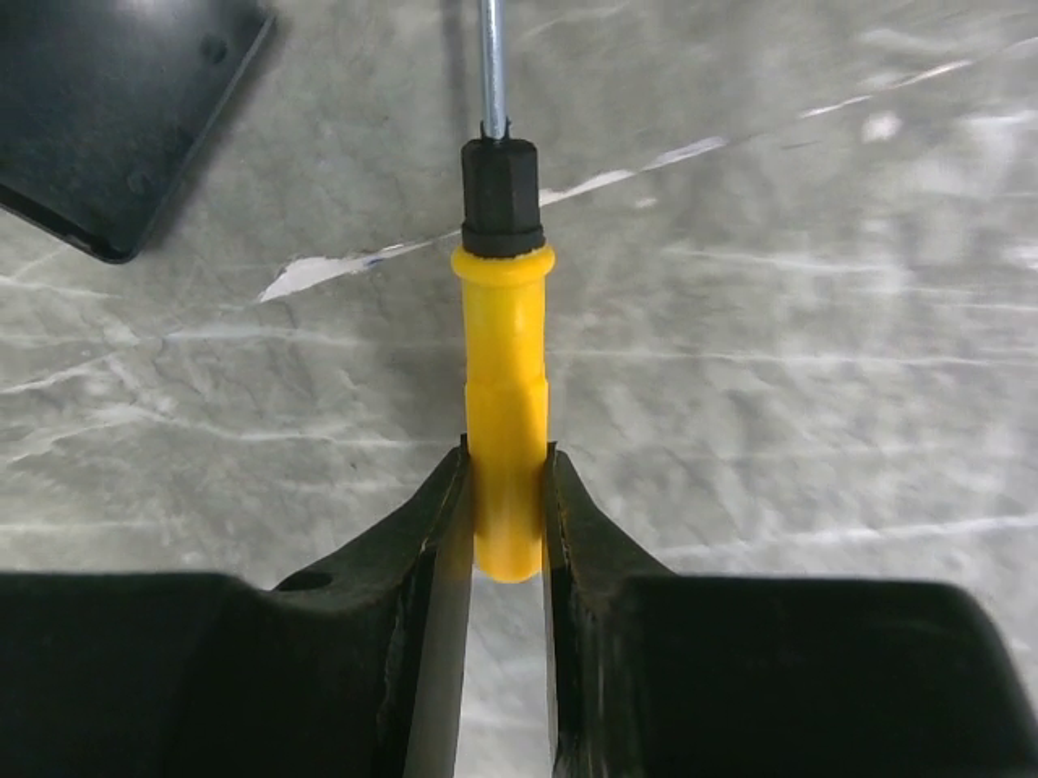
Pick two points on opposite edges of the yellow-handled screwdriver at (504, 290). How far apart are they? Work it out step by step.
Real size ≈ 1.5 cm
Edge pixels: (463, 290), (544, 290)
Size in the image = 544 − 463 = 81 px
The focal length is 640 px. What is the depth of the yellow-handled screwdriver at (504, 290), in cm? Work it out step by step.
Distance from the camera = focal length × real size / size in the image = 640 × 1.5 / 81 = 11.9 cm
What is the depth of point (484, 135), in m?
0.114
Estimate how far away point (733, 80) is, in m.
0.138
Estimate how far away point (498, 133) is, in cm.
11.2
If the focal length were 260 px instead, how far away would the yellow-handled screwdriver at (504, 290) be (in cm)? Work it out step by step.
Distance from the camera = focal length × real size / size in the image = 260 × 1.5 / 81 = 4.8 cm
